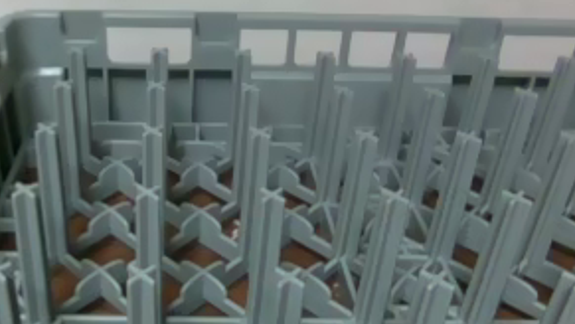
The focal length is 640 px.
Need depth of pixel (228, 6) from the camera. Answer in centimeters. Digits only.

58.5

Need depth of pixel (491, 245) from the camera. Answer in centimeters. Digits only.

31.1

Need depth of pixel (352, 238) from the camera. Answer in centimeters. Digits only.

36.6

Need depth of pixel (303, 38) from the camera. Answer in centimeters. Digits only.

51.2

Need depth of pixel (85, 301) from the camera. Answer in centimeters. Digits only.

31.6

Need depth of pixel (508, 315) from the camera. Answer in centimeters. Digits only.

35.7

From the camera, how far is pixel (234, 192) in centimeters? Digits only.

41.3

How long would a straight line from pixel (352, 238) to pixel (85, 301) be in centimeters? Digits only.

14.9

